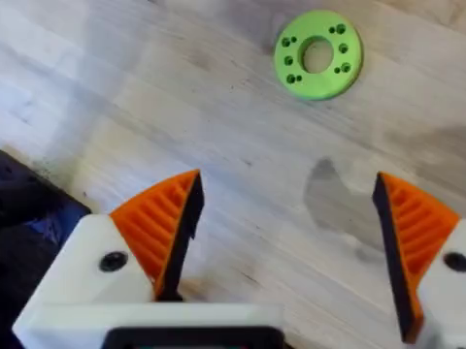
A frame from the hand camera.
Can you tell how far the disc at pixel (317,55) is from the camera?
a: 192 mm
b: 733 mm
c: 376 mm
c
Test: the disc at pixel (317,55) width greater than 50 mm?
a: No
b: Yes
b
